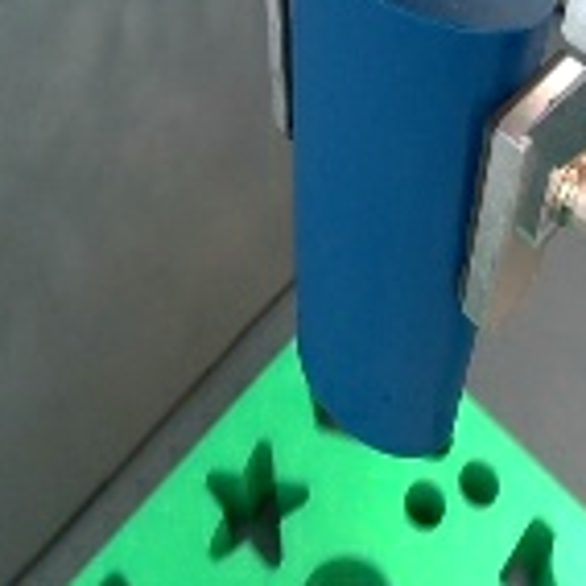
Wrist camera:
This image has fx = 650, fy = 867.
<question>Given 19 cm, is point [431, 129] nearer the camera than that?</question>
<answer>yes</answer>
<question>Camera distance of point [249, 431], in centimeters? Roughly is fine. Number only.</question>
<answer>37</answer>
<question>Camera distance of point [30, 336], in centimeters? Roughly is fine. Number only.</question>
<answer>39</answer>
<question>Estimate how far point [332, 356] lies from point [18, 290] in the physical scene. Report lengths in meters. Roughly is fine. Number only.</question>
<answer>0.27</answer>
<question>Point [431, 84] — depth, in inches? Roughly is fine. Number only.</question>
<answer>5</answer>
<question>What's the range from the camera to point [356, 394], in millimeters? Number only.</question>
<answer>170</answer>
